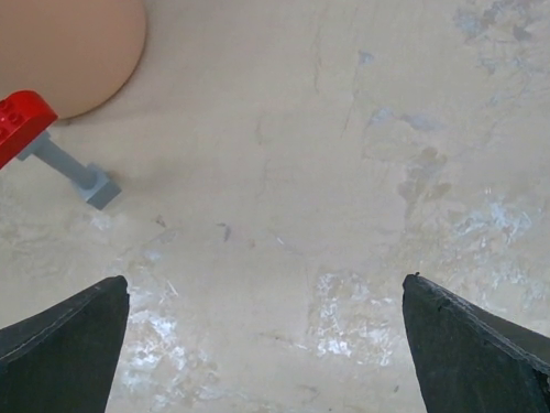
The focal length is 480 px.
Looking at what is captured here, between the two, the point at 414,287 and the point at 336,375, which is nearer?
the point at 414,287

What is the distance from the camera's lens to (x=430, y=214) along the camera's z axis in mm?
444

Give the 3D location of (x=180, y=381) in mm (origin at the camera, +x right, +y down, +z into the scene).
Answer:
(-87, 161, 431)

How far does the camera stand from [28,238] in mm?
503

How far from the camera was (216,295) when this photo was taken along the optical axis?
1.482 feet

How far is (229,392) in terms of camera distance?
1.381 ft

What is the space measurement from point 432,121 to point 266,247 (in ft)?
0.667

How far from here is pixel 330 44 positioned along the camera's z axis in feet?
1.706

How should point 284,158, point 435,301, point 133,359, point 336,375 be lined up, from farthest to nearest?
point 284,158
point 133,359
point 336,375
point 435,301

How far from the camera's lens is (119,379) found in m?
0.440

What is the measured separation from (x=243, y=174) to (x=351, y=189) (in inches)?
4.30

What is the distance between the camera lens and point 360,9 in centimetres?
52.9

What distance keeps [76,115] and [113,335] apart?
461mm

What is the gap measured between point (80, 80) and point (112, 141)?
7.1 cm

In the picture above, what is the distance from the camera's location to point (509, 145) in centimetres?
45.3

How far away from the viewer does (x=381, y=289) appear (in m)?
0.430

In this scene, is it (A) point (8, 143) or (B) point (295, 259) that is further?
(B) point (295, 259)

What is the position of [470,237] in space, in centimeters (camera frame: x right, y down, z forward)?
(17.6, 2.8, 43.2)

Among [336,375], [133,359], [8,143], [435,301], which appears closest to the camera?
[435,301]

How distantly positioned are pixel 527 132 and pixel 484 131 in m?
0.038

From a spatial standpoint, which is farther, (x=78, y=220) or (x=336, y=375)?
(x=78, y=220)

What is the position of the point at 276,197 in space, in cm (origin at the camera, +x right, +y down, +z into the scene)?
(0.1, -0.8, 47.4)

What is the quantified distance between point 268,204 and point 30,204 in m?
0.265
